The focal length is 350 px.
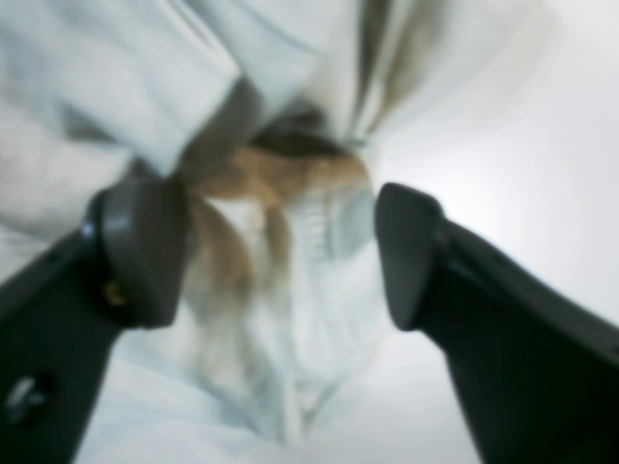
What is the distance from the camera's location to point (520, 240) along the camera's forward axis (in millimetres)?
136

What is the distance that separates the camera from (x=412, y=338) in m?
0.138

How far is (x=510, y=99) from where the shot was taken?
4.89 inches

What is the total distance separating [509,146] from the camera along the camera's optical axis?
12.6cm

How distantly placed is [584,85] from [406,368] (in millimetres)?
118

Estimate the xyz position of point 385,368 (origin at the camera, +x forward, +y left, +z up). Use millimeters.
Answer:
(142, -29, -54)

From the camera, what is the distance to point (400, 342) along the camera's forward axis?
135 mm

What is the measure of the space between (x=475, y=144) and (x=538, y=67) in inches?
1.17

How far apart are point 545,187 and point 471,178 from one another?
26mm

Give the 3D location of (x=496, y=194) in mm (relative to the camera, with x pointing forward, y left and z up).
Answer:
(130, -65, 13)

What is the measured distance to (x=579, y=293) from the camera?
0.148 meters

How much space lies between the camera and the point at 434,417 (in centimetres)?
16.0

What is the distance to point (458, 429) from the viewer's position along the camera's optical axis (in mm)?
165

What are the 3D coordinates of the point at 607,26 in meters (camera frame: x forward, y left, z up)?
(0.118, -0.094, 0.065)

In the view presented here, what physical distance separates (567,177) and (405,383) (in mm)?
98

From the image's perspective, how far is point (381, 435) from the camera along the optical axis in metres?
0.160

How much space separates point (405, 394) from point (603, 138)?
0.393 ft
